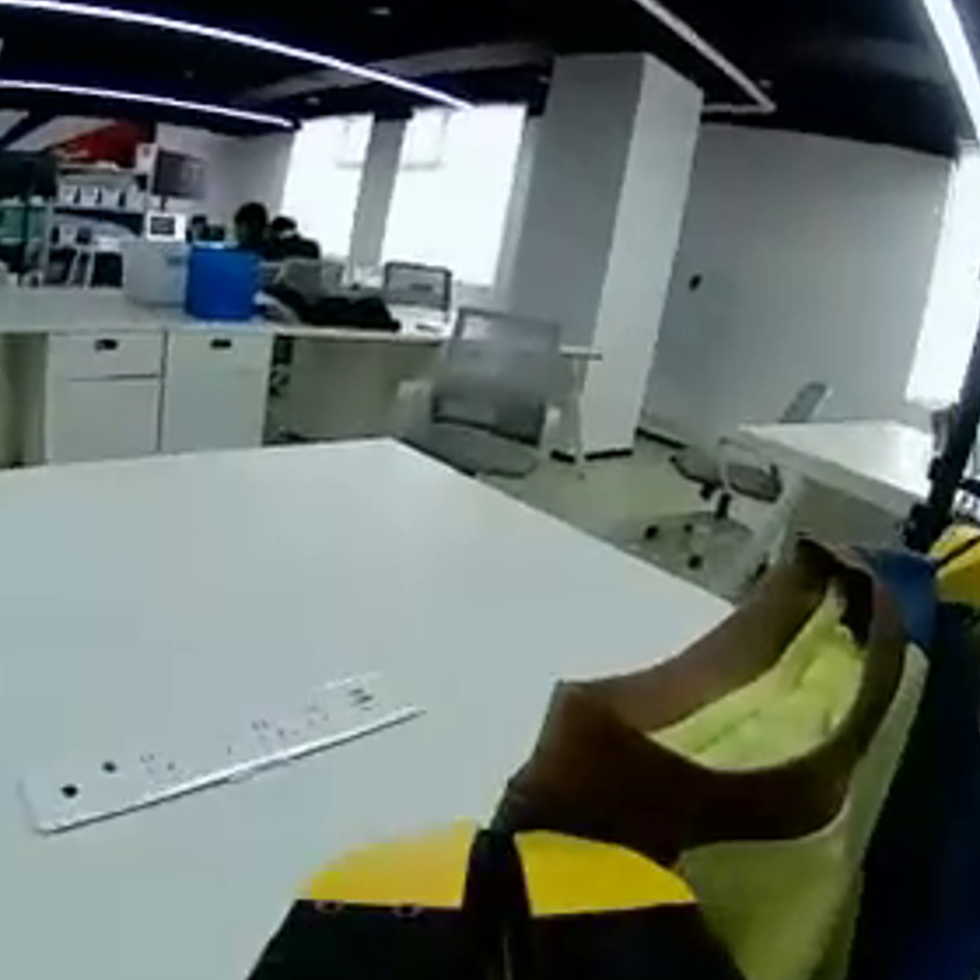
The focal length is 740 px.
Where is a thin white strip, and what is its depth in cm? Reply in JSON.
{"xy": [106, 96], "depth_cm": 507.0}
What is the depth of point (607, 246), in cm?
408.0
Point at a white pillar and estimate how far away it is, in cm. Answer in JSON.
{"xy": [610, 169], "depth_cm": 397.5}
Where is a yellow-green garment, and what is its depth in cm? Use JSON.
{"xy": [782, 901], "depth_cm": 12.0}
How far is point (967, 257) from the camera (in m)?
3.71
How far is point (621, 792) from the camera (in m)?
0.12
